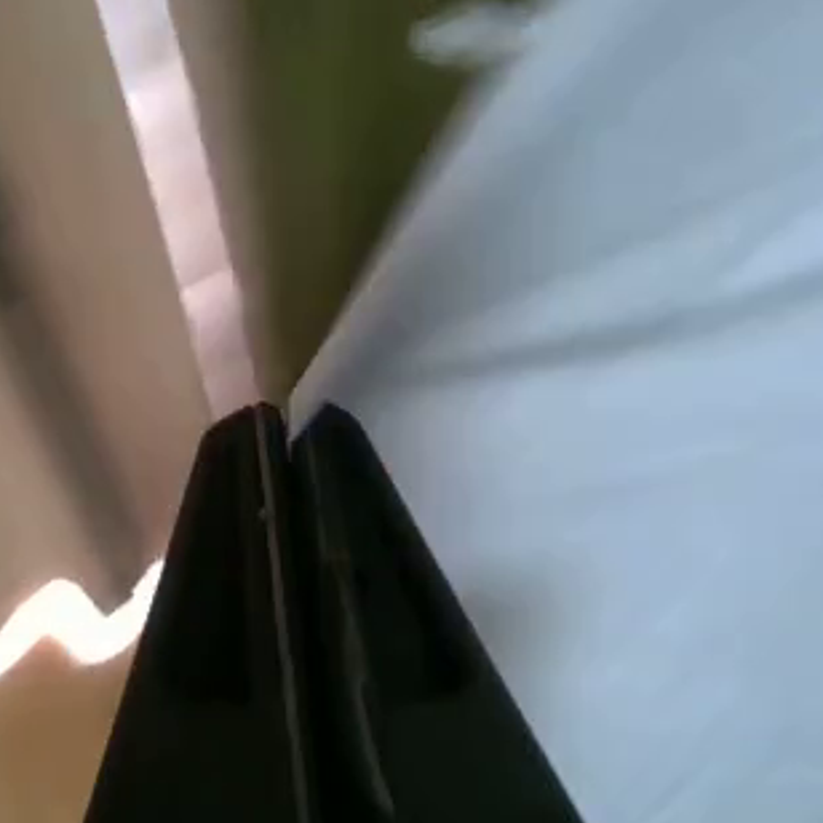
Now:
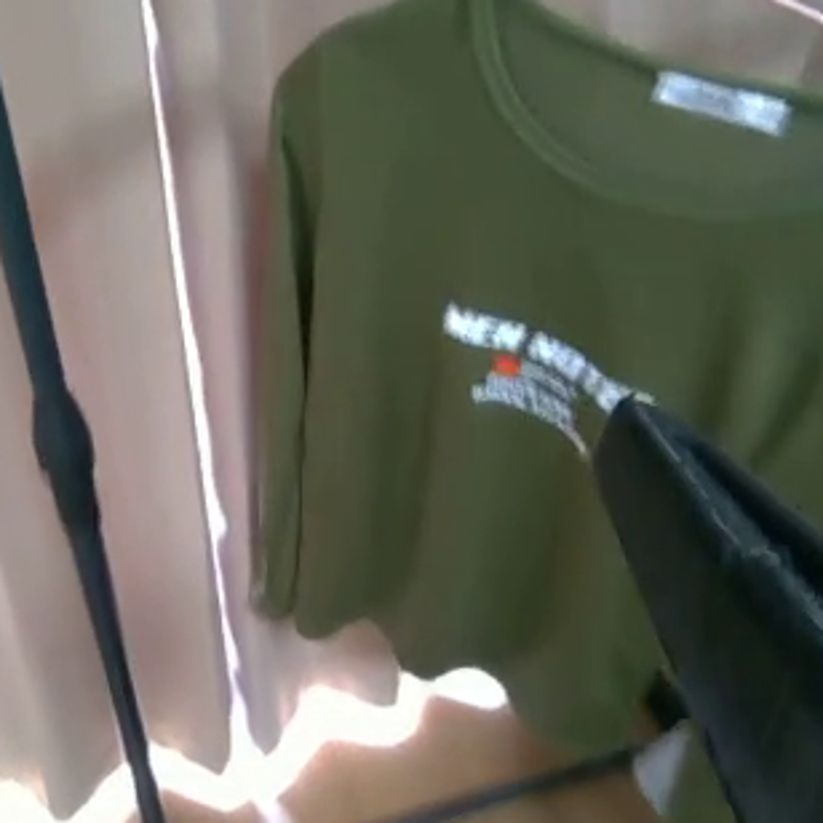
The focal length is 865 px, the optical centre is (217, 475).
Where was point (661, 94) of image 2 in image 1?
out of view
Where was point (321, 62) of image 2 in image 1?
out of view
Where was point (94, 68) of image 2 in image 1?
out of view
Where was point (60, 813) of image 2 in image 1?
[102, 610]
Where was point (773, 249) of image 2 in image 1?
out of view
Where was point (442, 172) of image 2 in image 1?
out of view
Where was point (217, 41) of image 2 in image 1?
out of view
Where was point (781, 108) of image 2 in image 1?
out of view
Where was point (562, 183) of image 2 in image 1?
out of view
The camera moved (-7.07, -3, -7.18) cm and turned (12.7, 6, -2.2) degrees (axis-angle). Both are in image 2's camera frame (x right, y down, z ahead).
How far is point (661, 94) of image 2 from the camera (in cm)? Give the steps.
Same point in image 1: out of view, so can't triangulate
Depth by eye ~ 38.9 cm
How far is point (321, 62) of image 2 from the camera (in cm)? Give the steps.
Same point in image 1: out of view, so can't triangulate
Depth by eye ~ 45.2 cm
